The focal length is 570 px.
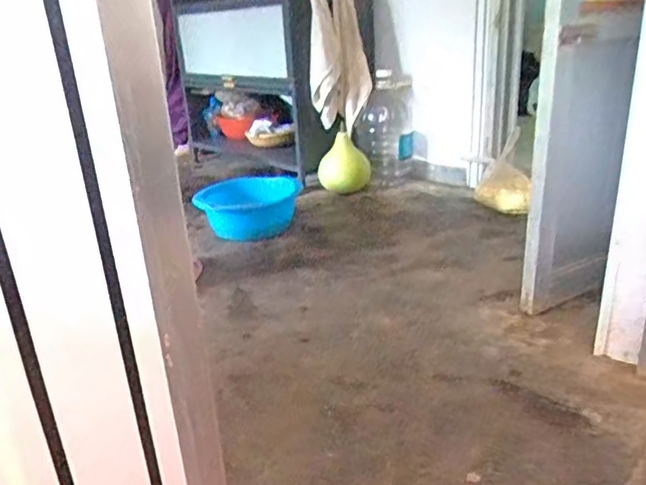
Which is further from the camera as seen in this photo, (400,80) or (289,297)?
(400,80)

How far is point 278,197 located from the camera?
1613 millimetres

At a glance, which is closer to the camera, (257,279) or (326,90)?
(257,279)

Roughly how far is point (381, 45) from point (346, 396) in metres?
1.418

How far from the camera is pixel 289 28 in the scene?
1.804 m

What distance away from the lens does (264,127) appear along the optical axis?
2084 millimetres

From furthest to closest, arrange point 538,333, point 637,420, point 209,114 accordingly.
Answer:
point 209,114 > point 538,333 > point 637,420

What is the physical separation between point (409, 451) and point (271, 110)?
59.73 inches

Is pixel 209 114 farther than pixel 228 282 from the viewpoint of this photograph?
Yes

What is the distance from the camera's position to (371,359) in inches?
41.65

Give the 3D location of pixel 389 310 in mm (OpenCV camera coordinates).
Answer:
(143, 147, 1220)

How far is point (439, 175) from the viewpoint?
1900 millimetres

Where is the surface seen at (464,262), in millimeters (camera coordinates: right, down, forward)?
(353, 51, 1421)

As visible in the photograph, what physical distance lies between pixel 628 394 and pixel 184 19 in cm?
200.3

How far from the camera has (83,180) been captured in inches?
8.06

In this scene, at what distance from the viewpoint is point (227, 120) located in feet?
7.597

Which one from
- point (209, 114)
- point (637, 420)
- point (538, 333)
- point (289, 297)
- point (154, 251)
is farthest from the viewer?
point (209, 114)

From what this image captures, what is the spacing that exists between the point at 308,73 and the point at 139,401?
1706mm

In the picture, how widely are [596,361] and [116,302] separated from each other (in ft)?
3.252

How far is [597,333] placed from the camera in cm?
103.8

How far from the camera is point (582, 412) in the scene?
2.937 feet

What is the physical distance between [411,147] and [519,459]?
121.3cm

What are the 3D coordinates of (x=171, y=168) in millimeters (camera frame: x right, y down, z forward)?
(-65, -32, 245)
